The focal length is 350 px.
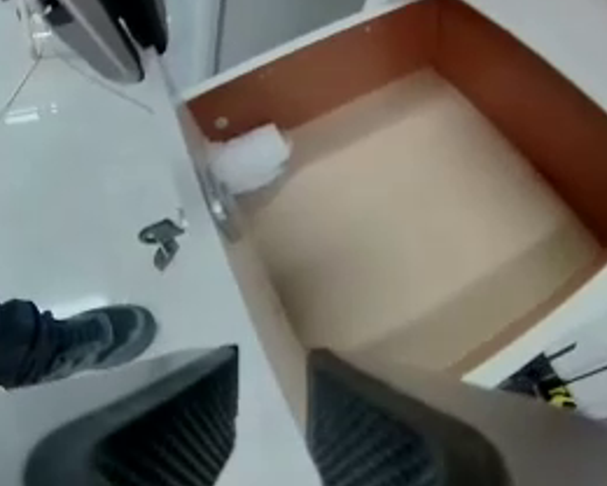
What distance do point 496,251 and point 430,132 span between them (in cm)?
13.8

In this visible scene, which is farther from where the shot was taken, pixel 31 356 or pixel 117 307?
pixel 117 307

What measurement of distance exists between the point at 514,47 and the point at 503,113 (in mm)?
73

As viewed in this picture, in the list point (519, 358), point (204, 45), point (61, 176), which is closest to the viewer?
point (519, 358)

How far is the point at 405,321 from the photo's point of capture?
0.951ft

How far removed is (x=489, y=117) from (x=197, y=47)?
0.594 meters

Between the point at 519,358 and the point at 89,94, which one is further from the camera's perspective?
the point at 89,94

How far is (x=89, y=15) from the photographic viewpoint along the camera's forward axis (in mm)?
153

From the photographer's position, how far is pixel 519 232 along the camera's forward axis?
297 mm

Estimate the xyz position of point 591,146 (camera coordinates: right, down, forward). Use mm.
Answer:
(237, -68, 236)

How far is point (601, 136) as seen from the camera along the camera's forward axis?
22.4 centimetres

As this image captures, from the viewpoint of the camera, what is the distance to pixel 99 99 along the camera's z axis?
912 millimetres

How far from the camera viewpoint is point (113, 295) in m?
0.686

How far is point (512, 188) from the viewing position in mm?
311

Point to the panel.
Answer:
(241,349)

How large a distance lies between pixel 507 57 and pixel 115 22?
326mm

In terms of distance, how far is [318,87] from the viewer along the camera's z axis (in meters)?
0.331

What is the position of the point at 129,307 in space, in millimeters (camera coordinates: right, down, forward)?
(-340, 136, 656)
